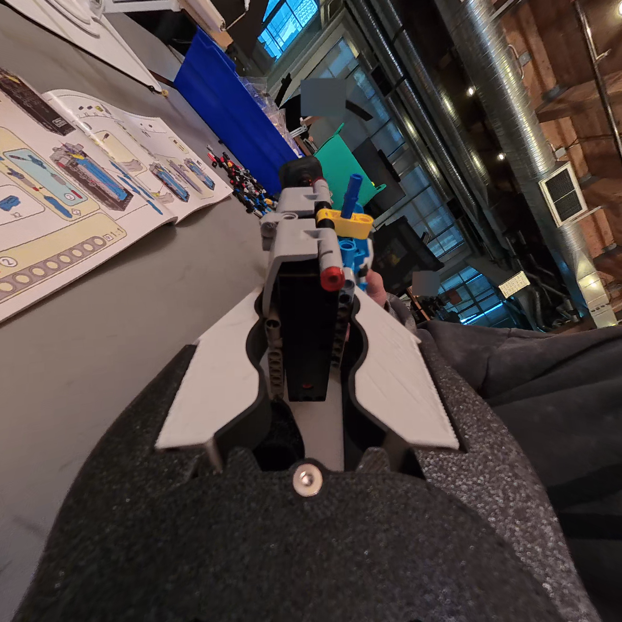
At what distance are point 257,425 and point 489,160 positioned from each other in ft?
19.82

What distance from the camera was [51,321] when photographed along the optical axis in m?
0.13

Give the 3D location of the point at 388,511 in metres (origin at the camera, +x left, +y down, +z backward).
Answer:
(-0.014, 0.036, -0.047)

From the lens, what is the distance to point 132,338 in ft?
0.52

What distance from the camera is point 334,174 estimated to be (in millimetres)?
1440

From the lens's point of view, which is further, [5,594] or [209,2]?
[209,2]

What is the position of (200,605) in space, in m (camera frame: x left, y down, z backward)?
(0.016, 0.042, -0.038)

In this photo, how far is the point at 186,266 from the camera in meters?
0.23

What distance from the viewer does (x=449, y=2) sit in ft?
8.50

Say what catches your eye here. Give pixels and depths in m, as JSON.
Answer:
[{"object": "yellow beam", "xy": [343, 223], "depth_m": 0.109}, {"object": "red-tipped grey axle", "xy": [331, 277], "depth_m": 0.088}, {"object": "open instruction booklet", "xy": [101, 188], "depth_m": 0.182}, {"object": "blue pin", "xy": [351, 193], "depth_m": 0.101}, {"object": "grey table", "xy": [168, 303], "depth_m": 0.193}]

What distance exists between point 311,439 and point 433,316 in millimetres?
4516

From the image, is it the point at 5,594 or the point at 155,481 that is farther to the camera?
the point at 5,594

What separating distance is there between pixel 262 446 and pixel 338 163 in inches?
60.83

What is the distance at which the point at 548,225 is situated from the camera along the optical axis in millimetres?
3491

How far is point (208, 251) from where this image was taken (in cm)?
27.3

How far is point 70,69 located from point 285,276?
0.37m

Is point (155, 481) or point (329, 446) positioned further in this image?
point (329, 446)

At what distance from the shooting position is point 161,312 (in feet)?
0.60
